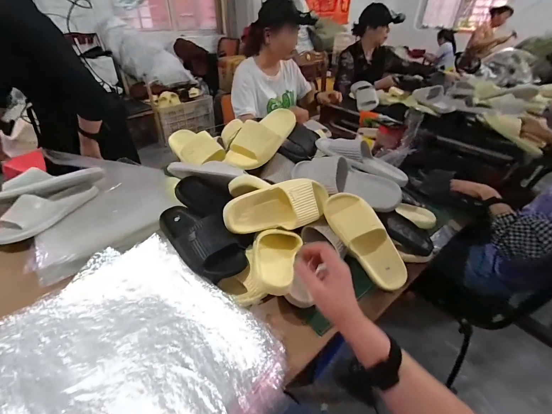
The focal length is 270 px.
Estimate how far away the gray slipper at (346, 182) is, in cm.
70.8
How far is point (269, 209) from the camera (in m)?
0.596
